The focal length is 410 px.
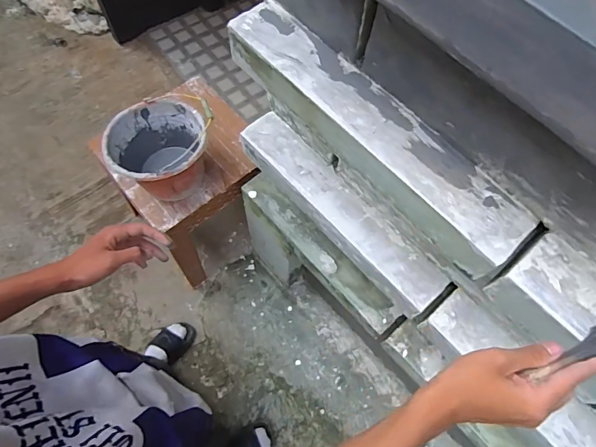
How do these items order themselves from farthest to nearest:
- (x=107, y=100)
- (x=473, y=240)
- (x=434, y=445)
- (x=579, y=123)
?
(x=107, y=100), (x=434, y=445), (x=473, y=240), (x=579, y=123)

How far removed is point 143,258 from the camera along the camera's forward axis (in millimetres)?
566

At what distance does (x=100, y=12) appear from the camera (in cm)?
225.3

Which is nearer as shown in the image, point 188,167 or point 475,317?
point 475,317

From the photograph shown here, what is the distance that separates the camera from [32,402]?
14.97 inches

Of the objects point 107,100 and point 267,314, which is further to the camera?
point 107,100

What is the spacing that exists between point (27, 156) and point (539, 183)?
1963mm

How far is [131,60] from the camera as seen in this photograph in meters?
2.040

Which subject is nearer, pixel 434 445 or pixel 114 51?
pixel 434 445

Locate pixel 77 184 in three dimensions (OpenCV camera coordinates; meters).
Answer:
(-0.962, -0.169, 1.794)

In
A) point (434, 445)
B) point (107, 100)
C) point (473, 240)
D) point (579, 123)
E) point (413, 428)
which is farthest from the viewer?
point (107, 100)

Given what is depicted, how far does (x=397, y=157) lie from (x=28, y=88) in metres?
2.098

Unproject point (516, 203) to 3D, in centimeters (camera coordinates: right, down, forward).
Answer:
(28.5, -2.6, 53.5)

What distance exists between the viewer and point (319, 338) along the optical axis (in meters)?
1.509

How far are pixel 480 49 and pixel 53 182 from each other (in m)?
1.886

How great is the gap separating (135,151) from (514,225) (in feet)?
3.503

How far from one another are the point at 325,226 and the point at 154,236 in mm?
373

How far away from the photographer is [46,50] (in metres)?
2.120

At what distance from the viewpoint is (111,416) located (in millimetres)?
403

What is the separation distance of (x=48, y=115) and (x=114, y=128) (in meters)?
1.075

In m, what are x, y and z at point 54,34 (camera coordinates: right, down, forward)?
(-1.249, -0.971, 2.106)

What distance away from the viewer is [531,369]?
0.394 meters

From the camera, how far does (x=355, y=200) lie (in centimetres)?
84.9
